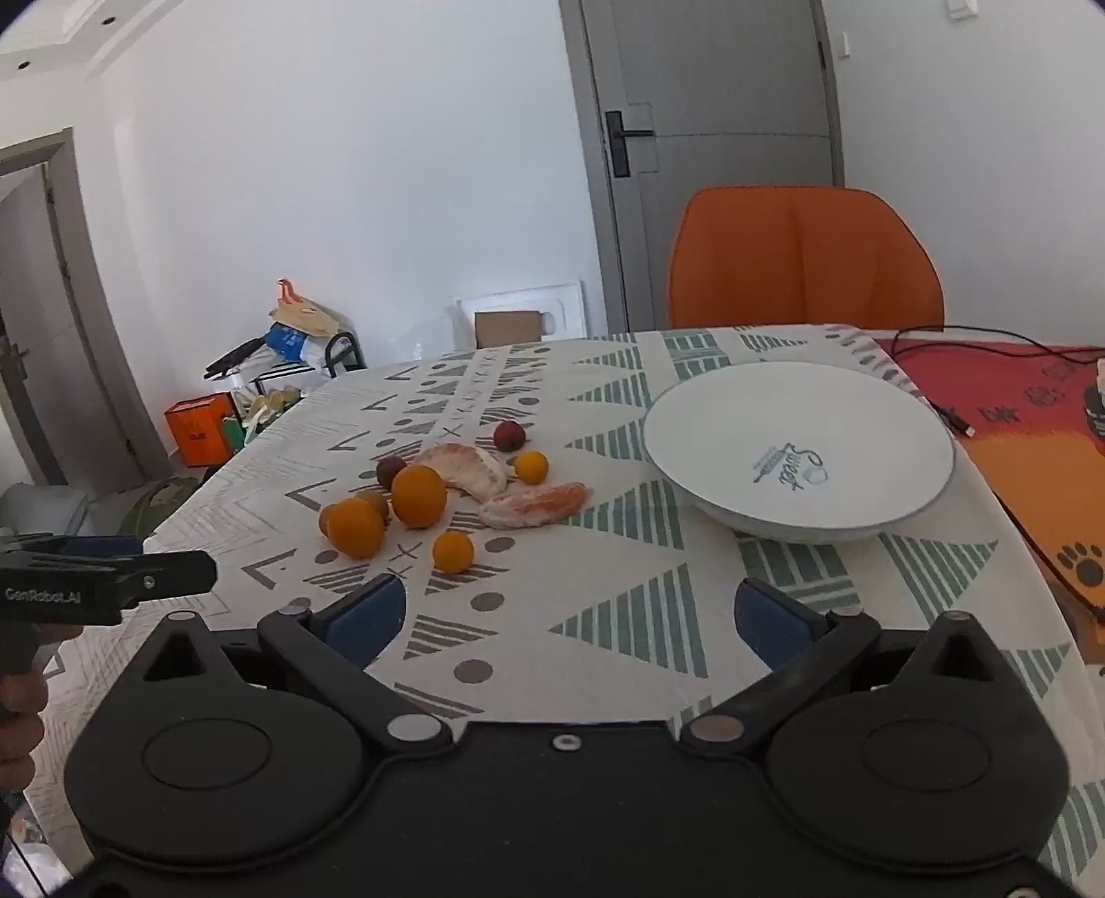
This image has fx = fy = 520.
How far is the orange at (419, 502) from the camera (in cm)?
33.8
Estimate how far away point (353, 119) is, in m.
1.45
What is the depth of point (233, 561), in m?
0.32
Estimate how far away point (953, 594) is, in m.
0.21
